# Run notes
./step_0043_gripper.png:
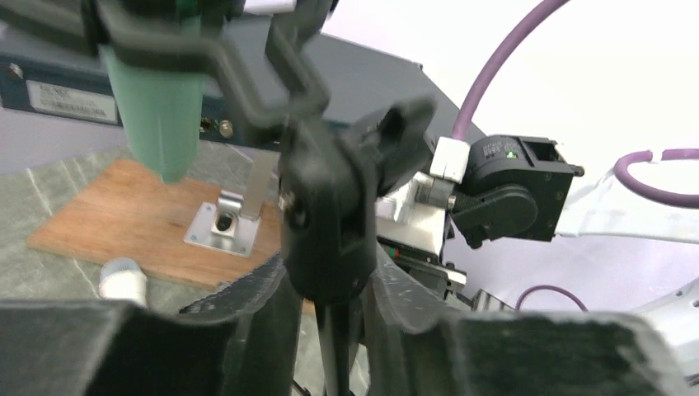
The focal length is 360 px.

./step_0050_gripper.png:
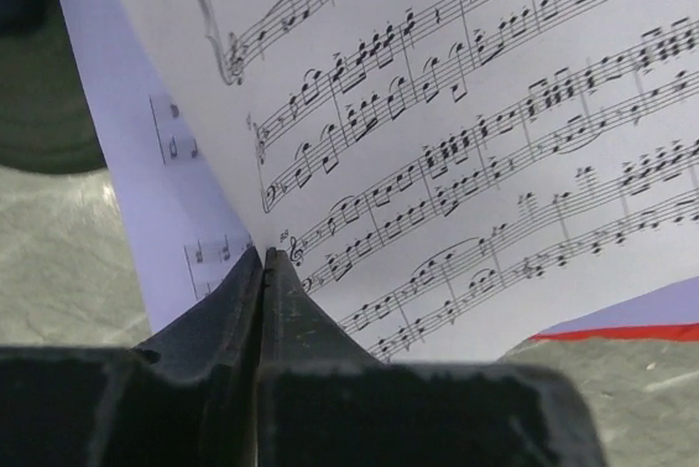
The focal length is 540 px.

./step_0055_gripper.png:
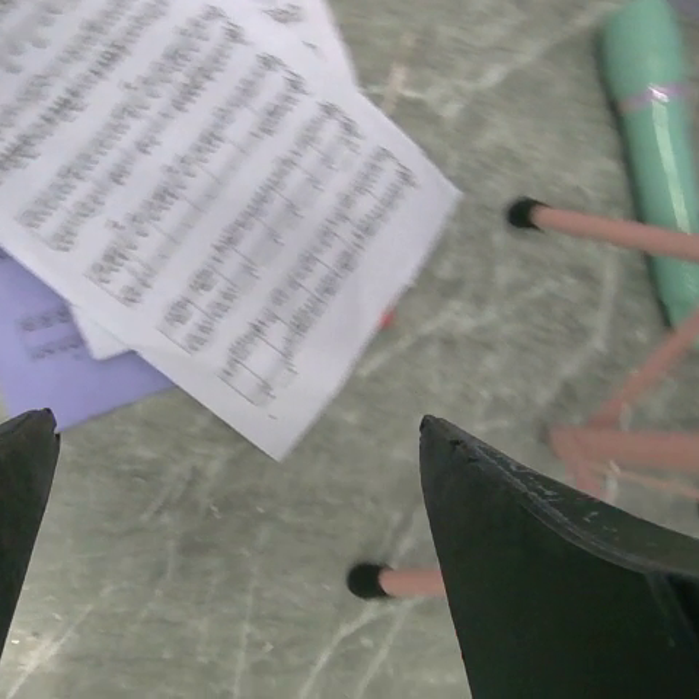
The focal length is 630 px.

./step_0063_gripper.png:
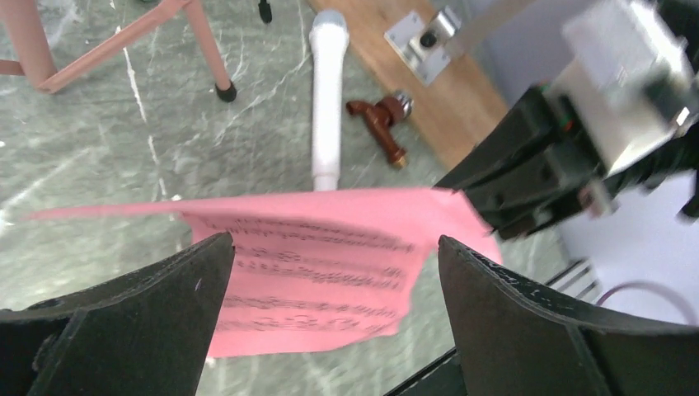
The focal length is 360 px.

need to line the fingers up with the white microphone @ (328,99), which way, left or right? Looks like left.
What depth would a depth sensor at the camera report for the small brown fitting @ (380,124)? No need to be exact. Approximately 45 centimeters.
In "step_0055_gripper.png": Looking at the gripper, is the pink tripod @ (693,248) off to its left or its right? From what I can see, right.
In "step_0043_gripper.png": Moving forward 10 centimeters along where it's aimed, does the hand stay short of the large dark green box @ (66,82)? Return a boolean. true
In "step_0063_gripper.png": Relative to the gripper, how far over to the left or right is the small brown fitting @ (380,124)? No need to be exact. Best guess: 4 centimeters right.
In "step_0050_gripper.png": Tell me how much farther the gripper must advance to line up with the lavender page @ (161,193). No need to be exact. Close to 4 centimeters.
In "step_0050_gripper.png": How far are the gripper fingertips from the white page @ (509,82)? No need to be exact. It measures 9 centimeters.
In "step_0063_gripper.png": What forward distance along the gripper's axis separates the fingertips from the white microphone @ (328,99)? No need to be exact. 27 centimeters in the pointing direction.
